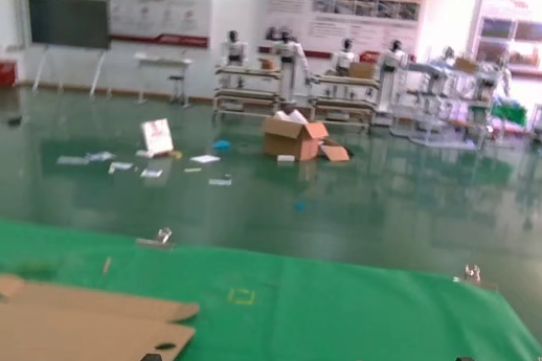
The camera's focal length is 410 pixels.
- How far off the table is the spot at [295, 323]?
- Approx. 0.0 centimetres
